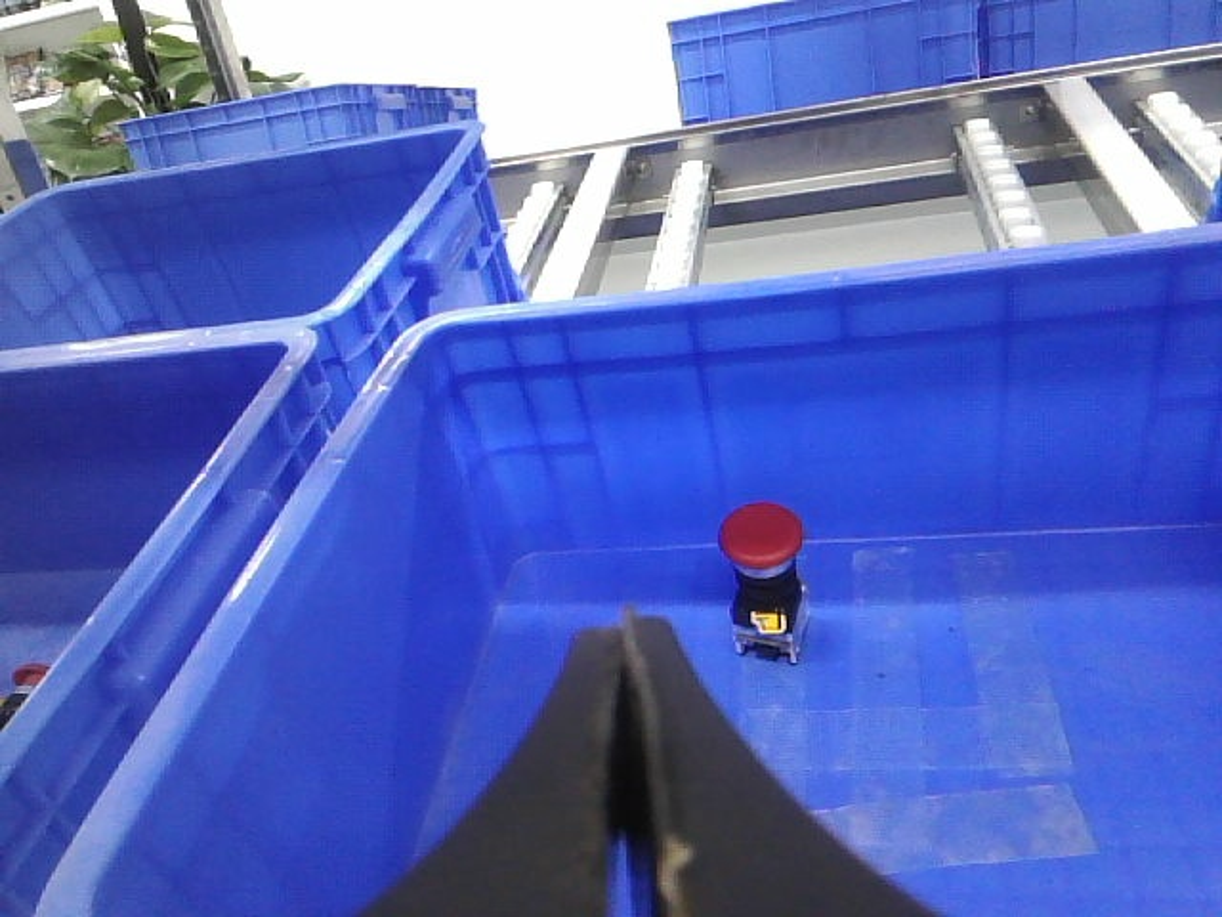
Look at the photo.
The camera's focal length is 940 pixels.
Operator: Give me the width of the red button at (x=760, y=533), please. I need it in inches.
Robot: Around 1.5 in across.
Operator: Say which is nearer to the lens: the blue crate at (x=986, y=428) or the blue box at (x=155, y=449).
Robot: The nearer one is the blue crate.
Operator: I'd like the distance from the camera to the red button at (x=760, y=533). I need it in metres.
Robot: Roughly 0.429 m from the viewpoint.
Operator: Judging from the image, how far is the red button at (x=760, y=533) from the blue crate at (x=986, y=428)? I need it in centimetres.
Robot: Just about 12.6 cm.
